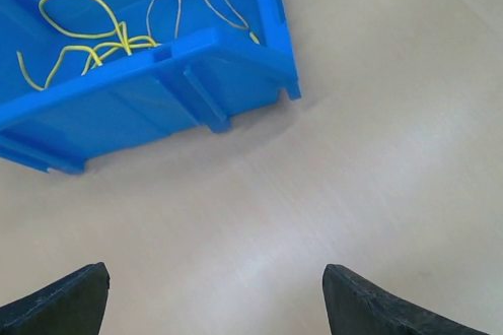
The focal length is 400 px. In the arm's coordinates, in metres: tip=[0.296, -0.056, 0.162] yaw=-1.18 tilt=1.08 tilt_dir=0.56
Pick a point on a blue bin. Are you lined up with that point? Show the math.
Blue bin: at (208, 75)
Spot straight below the gripper: (283, 282)
Offset right in the image ~ -0.027 m
Offset up in the image ~ 0.119 m
Image right, in the arm's axes = (cos(yaw), sin(yaw)) = (cos(-1.18), sin(-1.18)) = (0.381, -0.925)
Image up, in the arm's axes = (-sin(yaw), cos(yaw)) = (0.925, 0.381)
Move = offset right * image right + offset up * image up = -0.027 * (0.381, -0.925) + 0.119 * (0.925, 0.381) = (0.100, 0.070) m
Target = tip + move = (0.296, -0.056) + (0.100, 0.070) = (0.396, 0.014) m
Length of the move = sqrt(0.100**2 + 0.070**2) = 0.122 m
Lined up (within 0.02 m)? 0.122 >= 0.02, so no
